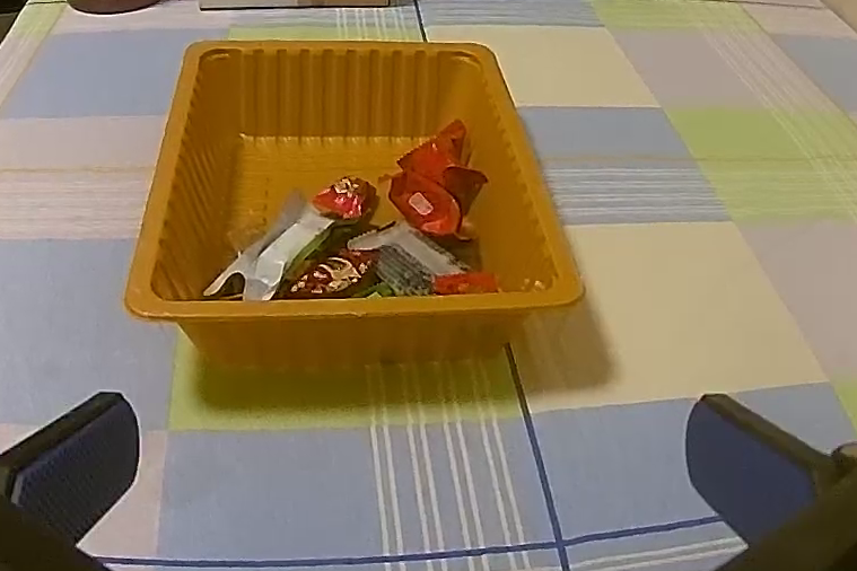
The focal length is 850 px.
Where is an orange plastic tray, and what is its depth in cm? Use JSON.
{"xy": [263, 121], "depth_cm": 59.3}
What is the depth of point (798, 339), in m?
0.45
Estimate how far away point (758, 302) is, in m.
0.48
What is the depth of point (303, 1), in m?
0.78
